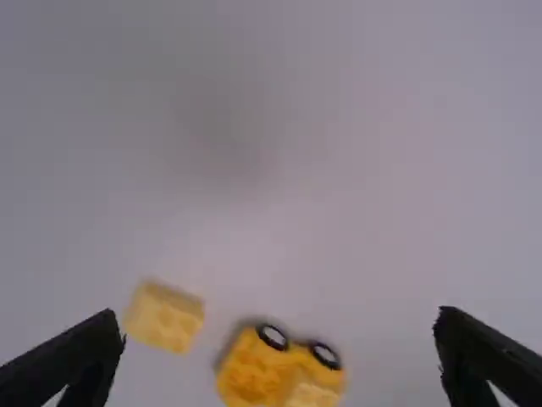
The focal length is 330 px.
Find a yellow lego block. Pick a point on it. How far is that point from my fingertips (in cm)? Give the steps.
Where the fingertips would meet: pixel (279, 326), depth ≈ 9.5 cm
Yellow lego block: pixel (164, 317), depth ≈ 21.9 cm
Ahead = object depth - fingertip depth = 21.9 - 9.5 = 12.4 cm
Right of the fingertips ≈ -7.6 cm
Down from the fingertips ≈ 3.9 cm
Straight-line distance = √(ahead² + right² + down²) = √(12.4² + (-7.6)² + 3.9²) = 15.1 cm
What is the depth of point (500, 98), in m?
0.26
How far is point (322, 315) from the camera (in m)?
0.27
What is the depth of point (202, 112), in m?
0.21
